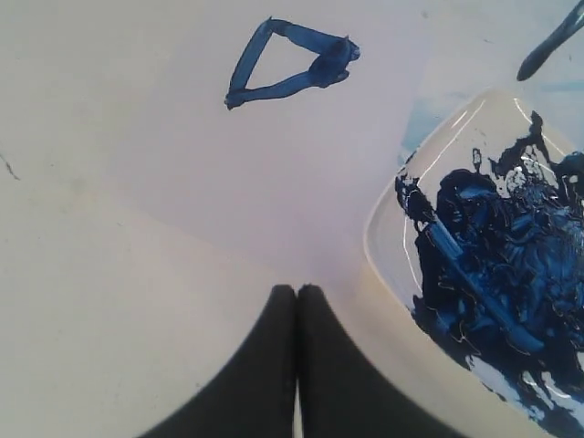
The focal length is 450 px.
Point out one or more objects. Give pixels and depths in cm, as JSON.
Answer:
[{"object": "pale paper", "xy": [183, 147], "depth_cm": 35.4}, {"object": "blue triangle", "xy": [287, 64], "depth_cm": 40.7}, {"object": "square white plate", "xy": [383, 229], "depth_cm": 35.2}, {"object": "big dark-blue paint blob", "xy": [502, 265], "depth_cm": 37.4}]

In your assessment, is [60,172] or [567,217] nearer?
[60,172]

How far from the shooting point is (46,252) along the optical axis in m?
0.305

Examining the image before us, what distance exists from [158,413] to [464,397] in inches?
8.53

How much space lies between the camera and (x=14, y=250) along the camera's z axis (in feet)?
0.986

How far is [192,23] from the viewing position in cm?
39.7

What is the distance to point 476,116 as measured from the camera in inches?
15.89

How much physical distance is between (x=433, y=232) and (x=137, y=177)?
0.239 metres

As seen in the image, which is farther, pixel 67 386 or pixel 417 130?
pixel 417 130

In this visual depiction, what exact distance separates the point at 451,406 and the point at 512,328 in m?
0.080

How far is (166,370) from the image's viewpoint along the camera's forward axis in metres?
0.296

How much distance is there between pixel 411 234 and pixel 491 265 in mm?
72

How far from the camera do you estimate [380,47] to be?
439mm

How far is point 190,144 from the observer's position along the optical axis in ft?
1.169

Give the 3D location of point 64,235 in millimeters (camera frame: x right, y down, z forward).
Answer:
(-155, 26, 311)

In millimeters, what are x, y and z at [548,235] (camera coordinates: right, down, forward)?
(224, 32, 395)

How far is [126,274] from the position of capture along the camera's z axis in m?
0.312

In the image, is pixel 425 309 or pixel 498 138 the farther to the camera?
pixel 498 138
